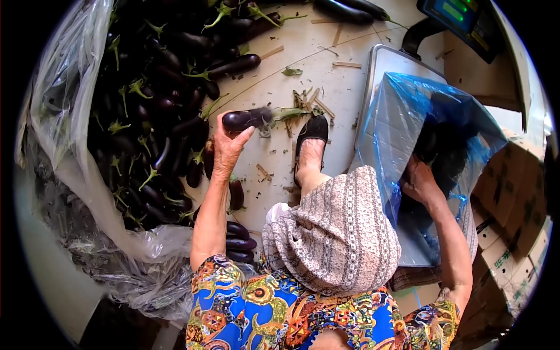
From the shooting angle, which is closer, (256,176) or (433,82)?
(433,82)

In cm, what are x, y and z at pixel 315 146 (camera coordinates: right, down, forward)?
(8.8, -9.0, 51.7)

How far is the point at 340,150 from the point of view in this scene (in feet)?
1.858

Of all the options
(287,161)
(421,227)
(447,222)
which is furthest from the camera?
(287,161)

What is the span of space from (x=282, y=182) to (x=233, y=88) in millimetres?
365

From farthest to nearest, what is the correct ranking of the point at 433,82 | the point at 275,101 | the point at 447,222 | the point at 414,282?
the point at 275,101, the point at 414,282, the point at 447,222, the point at 433,82

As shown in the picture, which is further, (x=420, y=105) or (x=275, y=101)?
(x=275, y=101)

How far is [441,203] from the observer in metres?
0.235

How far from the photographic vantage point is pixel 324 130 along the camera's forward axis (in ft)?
1.726

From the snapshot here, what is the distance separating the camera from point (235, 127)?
363 mm

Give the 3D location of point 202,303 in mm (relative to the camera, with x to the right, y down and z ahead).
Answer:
(-123, 188, 194)

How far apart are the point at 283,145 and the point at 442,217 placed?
0.494 m

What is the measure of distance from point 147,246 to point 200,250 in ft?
1.111

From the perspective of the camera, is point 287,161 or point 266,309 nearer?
point 266,309

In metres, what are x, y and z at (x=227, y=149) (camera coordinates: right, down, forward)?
(-0.123, -0.058, 0.365)

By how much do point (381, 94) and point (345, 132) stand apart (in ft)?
0.937

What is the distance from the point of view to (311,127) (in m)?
0.516

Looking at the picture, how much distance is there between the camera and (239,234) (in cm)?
73.0

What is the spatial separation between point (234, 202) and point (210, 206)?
0.307 meters

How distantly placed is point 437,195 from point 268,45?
1.934ft

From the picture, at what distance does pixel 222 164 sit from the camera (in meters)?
0.370

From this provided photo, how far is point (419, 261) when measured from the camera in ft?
0.822

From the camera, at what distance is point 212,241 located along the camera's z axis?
13.90 inches
